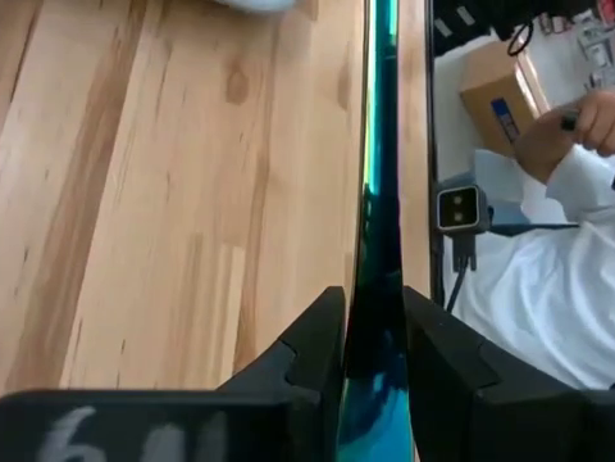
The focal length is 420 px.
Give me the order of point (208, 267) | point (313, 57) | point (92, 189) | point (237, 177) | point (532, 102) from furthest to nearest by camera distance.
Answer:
point (532, 102)
point (313, 57)
point (237, 177)
point (208, 267)
point (92, 189)

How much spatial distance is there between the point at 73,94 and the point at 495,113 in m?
2.721

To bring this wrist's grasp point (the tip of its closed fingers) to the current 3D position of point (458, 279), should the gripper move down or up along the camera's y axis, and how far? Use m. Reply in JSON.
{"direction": "down", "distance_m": 0.031}

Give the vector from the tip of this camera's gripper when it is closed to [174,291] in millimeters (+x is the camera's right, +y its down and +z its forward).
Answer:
(-88, 13, 118)

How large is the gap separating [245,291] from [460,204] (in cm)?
27.4

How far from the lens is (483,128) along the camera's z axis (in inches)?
102.55

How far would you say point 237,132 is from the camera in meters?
0.277

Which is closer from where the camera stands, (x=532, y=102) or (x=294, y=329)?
(x=294, y=329)

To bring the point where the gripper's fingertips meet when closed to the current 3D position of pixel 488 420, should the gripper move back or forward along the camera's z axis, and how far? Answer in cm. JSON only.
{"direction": "back", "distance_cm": 5.6}

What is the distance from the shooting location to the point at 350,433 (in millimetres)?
86

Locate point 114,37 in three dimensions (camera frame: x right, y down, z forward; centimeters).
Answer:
(-10.3, -10.3, 22.8)

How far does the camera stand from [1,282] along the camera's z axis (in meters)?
0.176

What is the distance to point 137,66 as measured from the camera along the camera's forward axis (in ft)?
0.770

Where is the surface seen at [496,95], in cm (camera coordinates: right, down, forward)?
(115.9, -82.9, 246.7)

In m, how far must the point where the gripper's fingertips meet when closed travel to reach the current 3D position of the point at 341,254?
0.221

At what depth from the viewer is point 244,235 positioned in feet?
0.873

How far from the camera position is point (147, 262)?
22.0 centimetres

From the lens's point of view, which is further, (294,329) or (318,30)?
(318,30)

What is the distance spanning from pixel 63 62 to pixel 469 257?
1.231 feet

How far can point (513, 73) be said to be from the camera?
7.788 ft

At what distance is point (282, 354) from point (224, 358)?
185 mm

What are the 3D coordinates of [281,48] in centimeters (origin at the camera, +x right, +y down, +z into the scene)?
(-2.0, -14.0, 32.1)

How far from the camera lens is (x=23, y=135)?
19.0 cm

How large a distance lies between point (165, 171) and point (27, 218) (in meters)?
0.071

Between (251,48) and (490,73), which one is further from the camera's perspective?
(490,73)

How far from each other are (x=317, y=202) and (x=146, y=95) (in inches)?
5.47

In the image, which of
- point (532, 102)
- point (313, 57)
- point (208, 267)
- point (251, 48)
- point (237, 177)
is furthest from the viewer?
point (532, 102)
